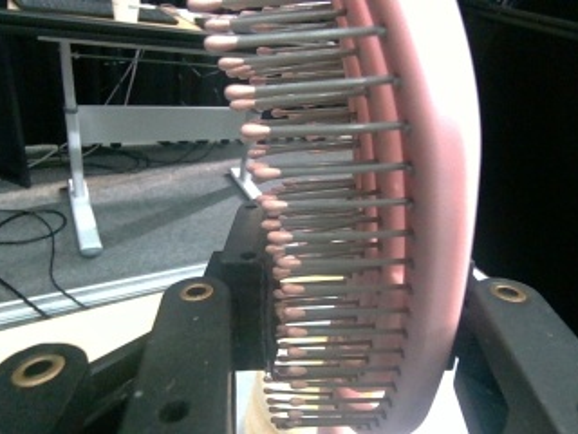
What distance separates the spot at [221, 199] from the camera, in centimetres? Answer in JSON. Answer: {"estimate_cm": 184.4}
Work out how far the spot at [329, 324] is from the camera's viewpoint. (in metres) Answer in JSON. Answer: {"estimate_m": 0.081}
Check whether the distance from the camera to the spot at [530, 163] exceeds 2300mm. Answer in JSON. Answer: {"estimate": false}
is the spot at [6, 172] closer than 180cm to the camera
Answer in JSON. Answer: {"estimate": true}
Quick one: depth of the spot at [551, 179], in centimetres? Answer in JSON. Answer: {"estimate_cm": 110.9}
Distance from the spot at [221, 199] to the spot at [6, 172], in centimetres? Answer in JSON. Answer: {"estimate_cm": 83.1}
